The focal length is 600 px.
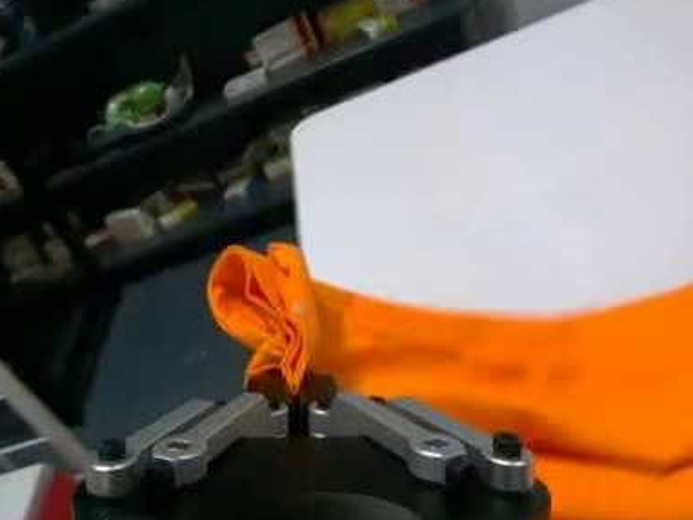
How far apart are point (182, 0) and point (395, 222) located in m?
1.600

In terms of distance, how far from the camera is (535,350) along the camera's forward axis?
1.001 ft

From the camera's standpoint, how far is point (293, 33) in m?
1.757

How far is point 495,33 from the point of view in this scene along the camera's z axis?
173.2 cm

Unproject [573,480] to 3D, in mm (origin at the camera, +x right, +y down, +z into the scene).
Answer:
(99, 97, 283)

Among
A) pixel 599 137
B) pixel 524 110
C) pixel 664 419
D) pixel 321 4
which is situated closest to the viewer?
pixel 664 419

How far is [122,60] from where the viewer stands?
5.977 ft

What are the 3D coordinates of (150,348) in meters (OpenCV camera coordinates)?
(-0.589, 0.264, 1.731)

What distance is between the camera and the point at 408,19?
66.00 inches

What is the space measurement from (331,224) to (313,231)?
15 millimetres

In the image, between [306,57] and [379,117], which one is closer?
[379,117]

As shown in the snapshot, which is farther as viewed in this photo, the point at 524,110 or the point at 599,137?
the point at 524,110

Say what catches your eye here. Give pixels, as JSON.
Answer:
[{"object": "T-shirt", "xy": [277, 315]}]

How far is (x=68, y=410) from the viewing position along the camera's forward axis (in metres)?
1.543

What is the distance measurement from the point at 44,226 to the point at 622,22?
1.985 m

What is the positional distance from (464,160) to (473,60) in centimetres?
16.5

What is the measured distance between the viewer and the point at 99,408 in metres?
1.603

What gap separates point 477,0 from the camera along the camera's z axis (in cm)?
173.6
